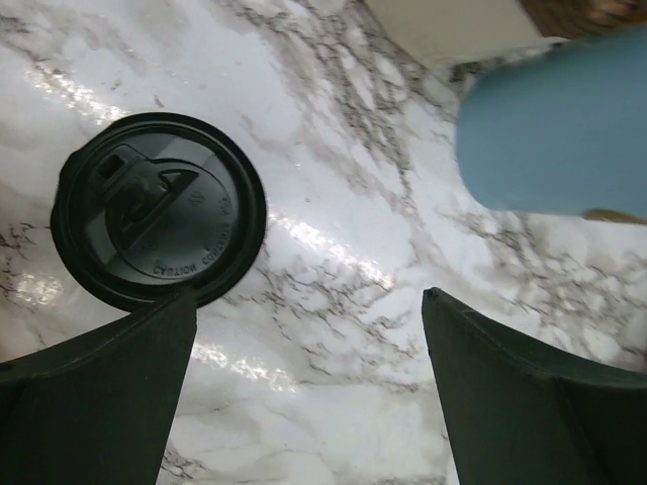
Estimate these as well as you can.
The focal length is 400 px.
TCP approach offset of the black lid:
5.3 cm.
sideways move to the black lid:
Left 7.3 cm.
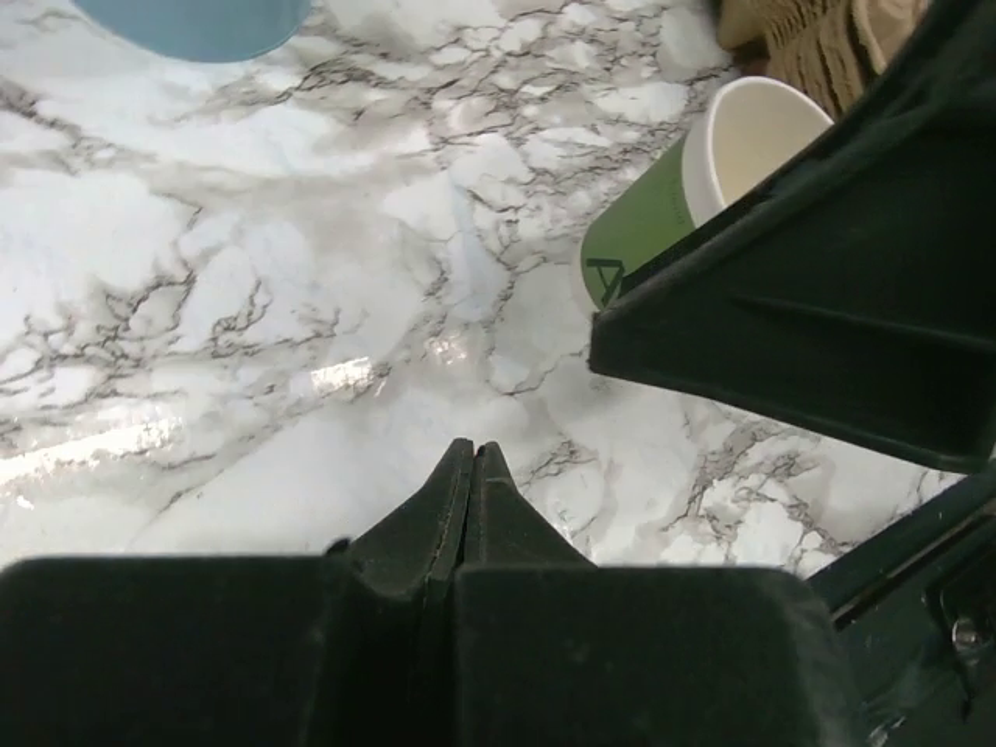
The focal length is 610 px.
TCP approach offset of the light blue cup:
17.1 cm.
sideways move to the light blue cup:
Left 11.4 cm.
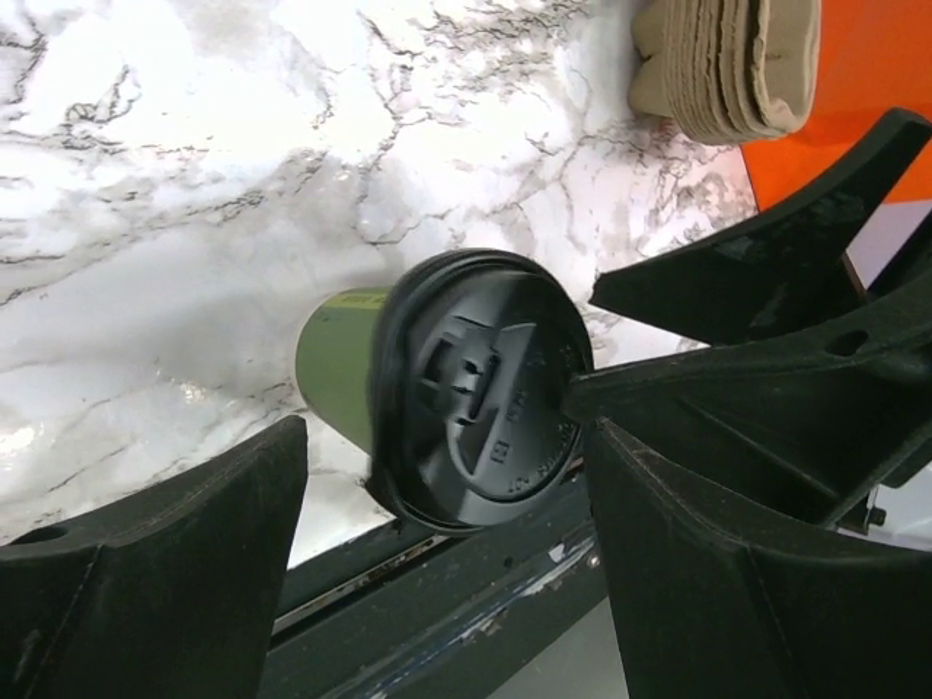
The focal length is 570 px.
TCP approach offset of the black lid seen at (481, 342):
3.0 cm.
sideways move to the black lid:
Right 1.0 cm.
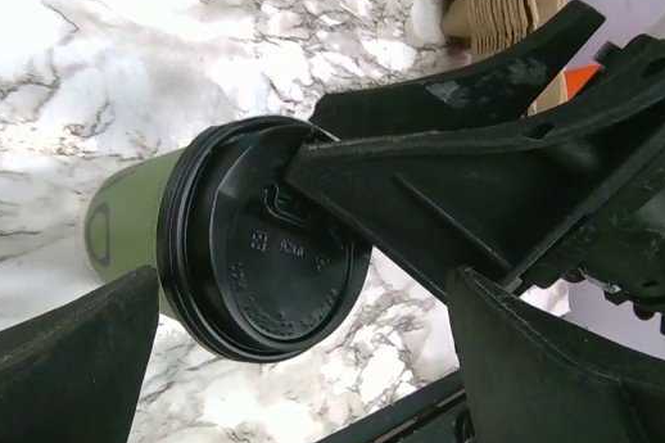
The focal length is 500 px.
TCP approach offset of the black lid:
0.9 cm.
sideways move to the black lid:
Left 1.4 cm.
